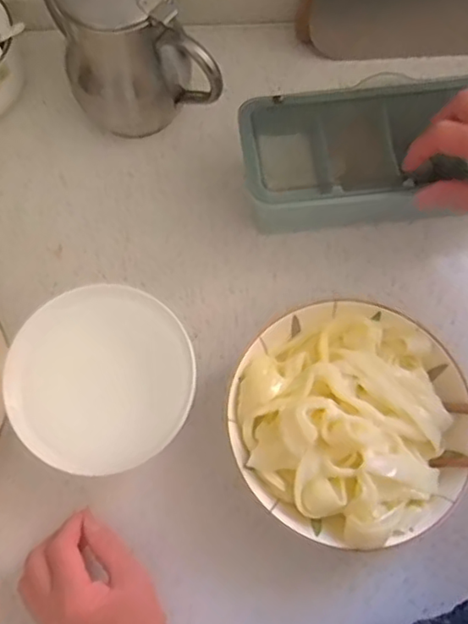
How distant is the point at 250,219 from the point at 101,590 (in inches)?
13.03

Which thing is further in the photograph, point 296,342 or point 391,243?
point 391,243

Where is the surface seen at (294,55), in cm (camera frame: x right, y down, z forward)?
(5.9, -25.9, 60.7)

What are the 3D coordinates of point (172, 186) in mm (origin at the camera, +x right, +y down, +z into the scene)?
(-59, -119, 563)

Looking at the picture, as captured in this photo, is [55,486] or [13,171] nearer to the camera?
[55,486]

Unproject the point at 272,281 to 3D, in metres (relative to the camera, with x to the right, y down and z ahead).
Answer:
(0.033, -0.028, 0.544)

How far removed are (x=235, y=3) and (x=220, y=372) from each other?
36.6cm

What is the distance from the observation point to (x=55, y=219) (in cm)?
55.3

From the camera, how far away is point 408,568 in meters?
0.487

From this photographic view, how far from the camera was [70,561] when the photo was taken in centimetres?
42.8

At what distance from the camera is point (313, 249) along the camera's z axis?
55.5 cm

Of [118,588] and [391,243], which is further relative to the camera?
[391,243]

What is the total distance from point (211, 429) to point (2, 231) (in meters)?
0.269

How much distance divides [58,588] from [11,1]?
541 millimetres

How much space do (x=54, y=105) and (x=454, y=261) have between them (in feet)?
1.341

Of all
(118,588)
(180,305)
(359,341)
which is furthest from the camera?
(180,305)

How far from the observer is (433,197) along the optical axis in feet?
1.493

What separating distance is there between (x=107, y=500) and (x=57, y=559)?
6.6 cm

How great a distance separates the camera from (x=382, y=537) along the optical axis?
0.427 meters

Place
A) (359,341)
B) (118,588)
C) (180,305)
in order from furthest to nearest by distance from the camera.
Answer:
(180,305)
(359,341)
(118,588)

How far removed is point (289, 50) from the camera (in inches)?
23.95

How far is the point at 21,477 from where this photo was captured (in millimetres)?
492

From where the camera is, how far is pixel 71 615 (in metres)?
0.405
